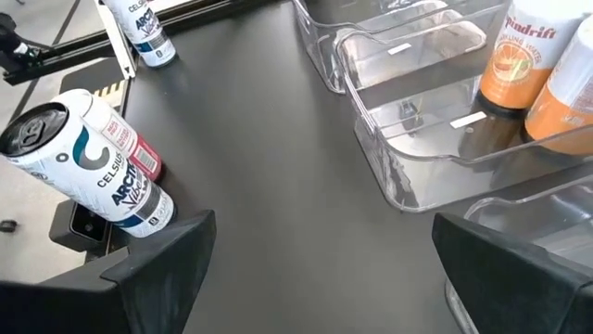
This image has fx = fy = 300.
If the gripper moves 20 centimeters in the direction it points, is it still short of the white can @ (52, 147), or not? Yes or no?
No
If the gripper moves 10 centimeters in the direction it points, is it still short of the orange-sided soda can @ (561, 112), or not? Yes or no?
Yes
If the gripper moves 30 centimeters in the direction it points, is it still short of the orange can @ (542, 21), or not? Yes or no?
No
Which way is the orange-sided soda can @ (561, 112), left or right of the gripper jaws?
Right
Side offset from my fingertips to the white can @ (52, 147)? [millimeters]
Left 192 millimeters
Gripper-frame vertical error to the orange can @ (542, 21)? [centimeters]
Up 8.3 centimeters
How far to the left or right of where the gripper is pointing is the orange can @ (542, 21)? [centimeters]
Right 19.2 centimeters
